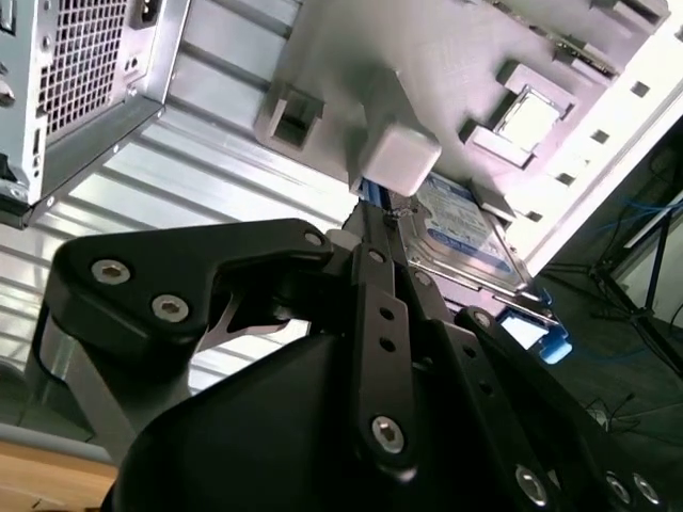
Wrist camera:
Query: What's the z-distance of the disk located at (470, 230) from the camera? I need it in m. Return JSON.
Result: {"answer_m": 0.268}
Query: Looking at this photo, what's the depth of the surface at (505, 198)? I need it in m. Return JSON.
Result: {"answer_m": 0.348}
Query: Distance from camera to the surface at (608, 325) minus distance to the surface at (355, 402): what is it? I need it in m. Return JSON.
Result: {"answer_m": 1.449}
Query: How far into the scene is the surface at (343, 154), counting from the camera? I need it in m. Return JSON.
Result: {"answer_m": 0.330}
